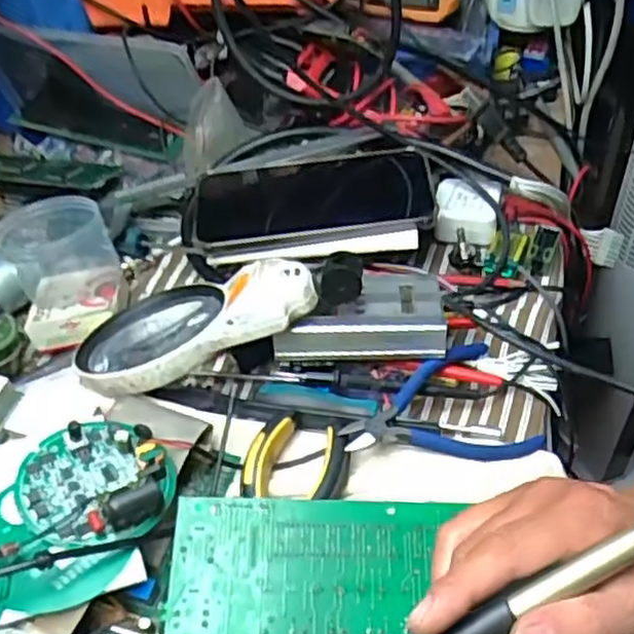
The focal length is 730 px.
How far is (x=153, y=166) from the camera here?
0.599m

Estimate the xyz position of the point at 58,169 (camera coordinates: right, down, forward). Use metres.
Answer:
(-0.182, -0.103, 0.585)

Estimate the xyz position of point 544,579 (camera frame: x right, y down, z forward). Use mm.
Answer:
(90, 104, 271)

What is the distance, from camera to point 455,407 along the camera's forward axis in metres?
0.454

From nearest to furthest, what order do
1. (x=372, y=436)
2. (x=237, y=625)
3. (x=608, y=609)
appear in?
1. (x=608, y=609)
2. (x=237, y=625)
3. (x=372, y=436)

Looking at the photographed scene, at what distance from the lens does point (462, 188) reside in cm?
55.2

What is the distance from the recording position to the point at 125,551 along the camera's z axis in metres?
0.358

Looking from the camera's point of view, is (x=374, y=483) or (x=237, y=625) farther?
(x=374, y=483)

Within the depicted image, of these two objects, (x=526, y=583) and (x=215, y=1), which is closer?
(x=526, y=583)

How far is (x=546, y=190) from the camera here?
1.772 feet

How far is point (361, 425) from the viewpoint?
0.404m

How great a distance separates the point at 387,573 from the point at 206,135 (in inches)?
13.98

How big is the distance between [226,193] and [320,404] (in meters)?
0.269

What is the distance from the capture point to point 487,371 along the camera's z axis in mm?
463

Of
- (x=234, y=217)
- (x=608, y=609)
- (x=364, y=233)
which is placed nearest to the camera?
(x=608, y=609)

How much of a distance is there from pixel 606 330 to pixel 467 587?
0.642 meters

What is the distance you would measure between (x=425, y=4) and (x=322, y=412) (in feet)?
1.317

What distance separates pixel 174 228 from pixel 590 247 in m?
0.334

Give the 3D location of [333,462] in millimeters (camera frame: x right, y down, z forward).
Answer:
(10, 80, 396)

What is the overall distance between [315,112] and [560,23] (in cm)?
24.1

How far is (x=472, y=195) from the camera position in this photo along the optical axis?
0.544 metres

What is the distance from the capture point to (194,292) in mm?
490

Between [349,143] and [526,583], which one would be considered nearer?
[526,583]
